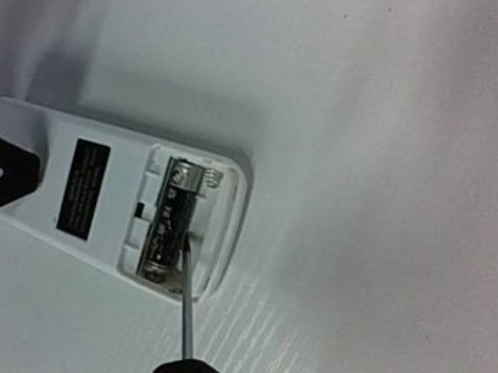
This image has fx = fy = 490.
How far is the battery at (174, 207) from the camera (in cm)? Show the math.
True size ≈ 4.4 cm
Endpoints: (152, 281), (189, 162)
Apparent size = √((189 − 152)² + (281 − 162)²) = 125 px
Distance = focal length × true size ÷ apparent size = 490 × 4.4 ÷ 125 = 17.2 cm
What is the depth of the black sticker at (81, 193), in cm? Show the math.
True size ≈ 3.6 cm
Endpoints: (72, 233), (94, 142)
Apparent size = √((94 − 72)² + (233 − 142)²) = 94 px
Distance = focal length × true size ÷ apparent size = 490 × 3.6 ÷ 94 = 18.8 cm
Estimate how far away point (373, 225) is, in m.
0.150
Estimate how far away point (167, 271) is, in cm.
17.4
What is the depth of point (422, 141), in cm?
14.4
